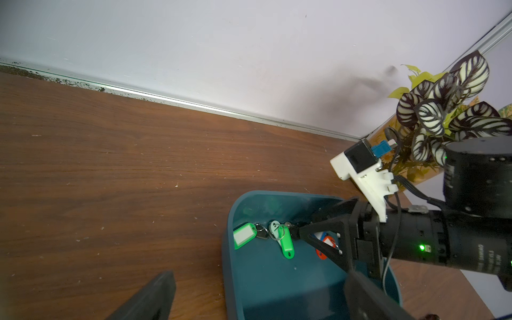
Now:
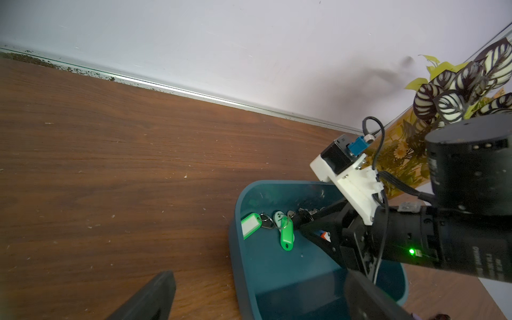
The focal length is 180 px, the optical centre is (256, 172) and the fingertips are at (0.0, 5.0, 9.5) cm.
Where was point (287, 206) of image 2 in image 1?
[282, 216]
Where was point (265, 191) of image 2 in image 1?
[260, 201]
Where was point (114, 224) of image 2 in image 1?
[103, 236]
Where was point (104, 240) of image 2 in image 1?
[92, 253]
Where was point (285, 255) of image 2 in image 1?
[279, 266]
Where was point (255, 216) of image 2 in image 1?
[251, 227]
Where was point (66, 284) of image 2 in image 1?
[53, 300]
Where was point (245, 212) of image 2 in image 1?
[239, 222]
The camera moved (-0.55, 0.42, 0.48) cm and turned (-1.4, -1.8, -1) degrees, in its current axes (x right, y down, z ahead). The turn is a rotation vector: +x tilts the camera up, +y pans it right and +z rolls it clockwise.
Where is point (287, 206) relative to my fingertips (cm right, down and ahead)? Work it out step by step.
Same point in image 1: (282, 216)
Lens distortion: small
With the camera's turn undone = (282, 216) rotated by (1.4, 1.8, 1) degrees = (287, 212)
Parallax in y = 212 − 206 = 6 px, too small to triangulate
Estimated depth ≈ 29.4 cm
Right of the camera ≈ 5.1 cm
Down from the camera ≈ 5.2 cm
From the fingertips = (right, down, depth) − fingertips = (5.1, 5.2, 29.4) − (0.0, 5.0, 9.5) = (5.1, 0.2, 19.9) cm
Is that point where the fingertips would close? no
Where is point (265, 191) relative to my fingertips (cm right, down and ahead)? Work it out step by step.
Same point in image 1: (260, 201)
Lens distortion: small
With the camera's turn undone = (260, 201) rotated by (1.4, 1.8, 1) degrees = (265, 197)
Parallax in y = 197 − 191 = 6 px, too small to triangulate
Estimated depth ≈ 24.6 cm
Right of the camera ≈ 1.2 cm
Down from the camera ≈ 2.4 cm
From the fingertips = (right, down, depth) − fingertips = (1.2, 2.4, 24.6) − (0.0, 5.0, 9.5) = (1.2, -2.6, 15.1) cm
Is that point where the fingertips would close? no
